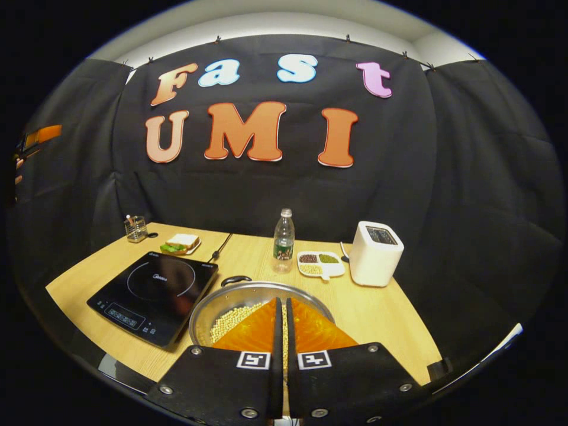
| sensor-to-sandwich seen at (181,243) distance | 578 millimetres |
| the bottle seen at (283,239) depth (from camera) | 508 millimetres |
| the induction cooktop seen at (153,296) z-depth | 306 millimetres |
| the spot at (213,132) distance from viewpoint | 705 millimetres |
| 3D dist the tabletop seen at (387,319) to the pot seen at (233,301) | 373 millimetres |
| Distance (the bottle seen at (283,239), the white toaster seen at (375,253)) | 251 millimetres |
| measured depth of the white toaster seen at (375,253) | 443 millimetres |
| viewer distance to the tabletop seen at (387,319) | 340 millimetres |
